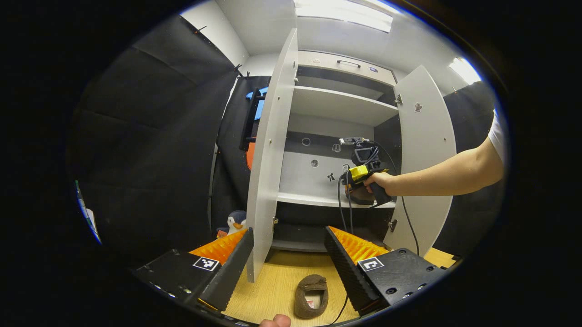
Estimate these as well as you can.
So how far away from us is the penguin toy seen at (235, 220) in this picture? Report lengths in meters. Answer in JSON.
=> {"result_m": 0.471}
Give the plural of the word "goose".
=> Geese
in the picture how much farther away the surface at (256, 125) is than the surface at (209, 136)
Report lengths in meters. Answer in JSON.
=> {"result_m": 0.153}
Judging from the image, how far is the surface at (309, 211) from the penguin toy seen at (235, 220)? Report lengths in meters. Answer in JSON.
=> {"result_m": 0.357}
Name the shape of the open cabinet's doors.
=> Tall and rectangular
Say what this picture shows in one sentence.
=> A fisheye view shows an open white cabinet, a person's arm reaching in with a handheld device, and a gripper's jaws above a brown shoe on the floor.
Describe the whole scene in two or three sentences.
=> A tall white cabinet with shelves stands with its doors open, surrounded by dark walls or coverings. An arm reaches in from the right holding a black and yellow device with cables, while two gripper jaws with orange inner surfaces extend from the bottom. A brown shoe lies on the light wooden floor, and a penguin toy sits to the left of the cabinet.
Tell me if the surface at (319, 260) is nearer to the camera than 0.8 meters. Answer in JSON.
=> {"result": true}
